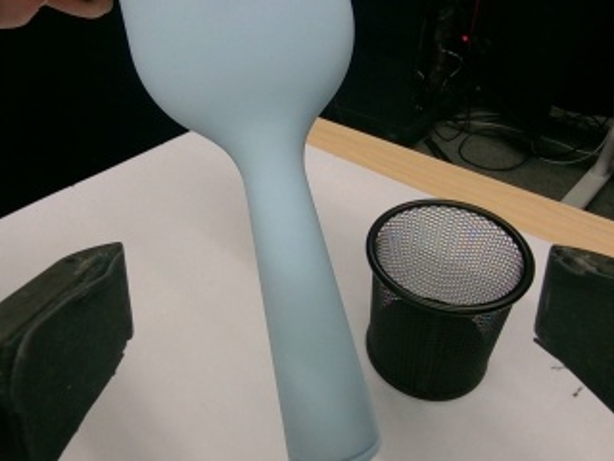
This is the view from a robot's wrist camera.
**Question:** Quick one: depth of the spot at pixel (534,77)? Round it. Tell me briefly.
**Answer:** Roughly 1.52 m from the viewpoint.

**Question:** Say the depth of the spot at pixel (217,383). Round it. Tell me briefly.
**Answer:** Approximately 0.29 m.

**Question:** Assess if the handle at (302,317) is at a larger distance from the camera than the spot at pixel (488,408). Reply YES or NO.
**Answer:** NO

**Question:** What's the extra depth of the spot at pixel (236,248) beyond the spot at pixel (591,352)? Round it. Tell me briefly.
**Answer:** 0.31 m, approximately.

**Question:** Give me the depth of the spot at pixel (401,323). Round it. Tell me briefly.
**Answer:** Looks like 0.23 m.

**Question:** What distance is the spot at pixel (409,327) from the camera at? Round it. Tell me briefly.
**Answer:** 0.23 m, roughly.

